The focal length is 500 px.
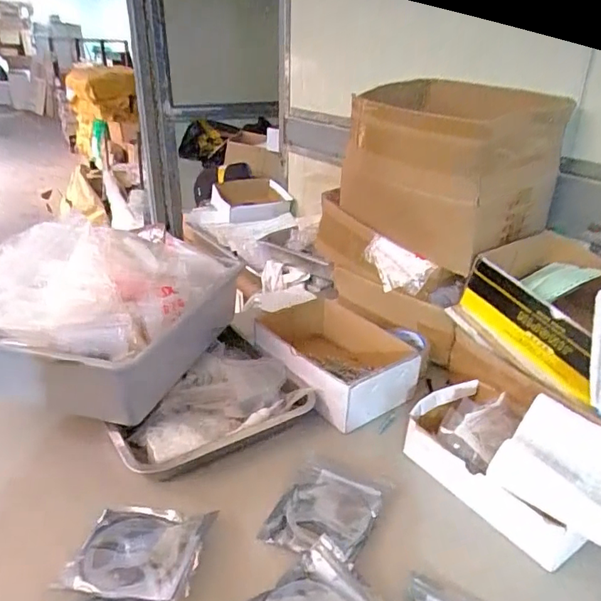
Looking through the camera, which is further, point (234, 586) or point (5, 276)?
point (5, 276)

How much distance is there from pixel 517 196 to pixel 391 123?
0.244 metres

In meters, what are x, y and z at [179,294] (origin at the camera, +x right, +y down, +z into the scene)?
(-0.190, -0.009, 0.791)

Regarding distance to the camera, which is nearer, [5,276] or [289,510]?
[289,510]

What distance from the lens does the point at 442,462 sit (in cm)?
64.5

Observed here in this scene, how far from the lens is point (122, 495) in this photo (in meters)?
0.703

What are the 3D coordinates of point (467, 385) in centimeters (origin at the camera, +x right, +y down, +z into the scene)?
(25.8, 13.2, 77.9)

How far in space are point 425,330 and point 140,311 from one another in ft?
1.644

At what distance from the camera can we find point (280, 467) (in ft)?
2.358

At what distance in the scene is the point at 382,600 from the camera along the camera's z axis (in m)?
0.526

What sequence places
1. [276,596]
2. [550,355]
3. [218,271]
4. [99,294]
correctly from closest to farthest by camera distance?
[276,596] → [99,294] → [550,355] → [218,271]

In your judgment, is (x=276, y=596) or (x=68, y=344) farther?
(x=68, y=344)

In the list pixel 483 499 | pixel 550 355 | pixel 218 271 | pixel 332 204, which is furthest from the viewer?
pixel 332 204

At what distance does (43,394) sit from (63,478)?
120 mm

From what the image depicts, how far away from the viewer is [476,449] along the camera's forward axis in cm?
66.1

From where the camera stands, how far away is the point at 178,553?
557 mm

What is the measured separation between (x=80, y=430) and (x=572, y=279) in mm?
780

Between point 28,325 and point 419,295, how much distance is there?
62.6cm

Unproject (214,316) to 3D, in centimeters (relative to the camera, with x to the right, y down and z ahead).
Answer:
(-15.0, 2.8, 87.6)

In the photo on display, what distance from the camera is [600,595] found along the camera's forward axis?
544 millimetres

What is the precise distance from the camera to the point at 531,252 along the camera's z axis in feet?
2.860

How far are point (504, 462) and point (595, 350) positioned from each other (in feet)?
0.596

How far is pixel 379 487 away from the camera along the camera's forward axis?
0.664 m
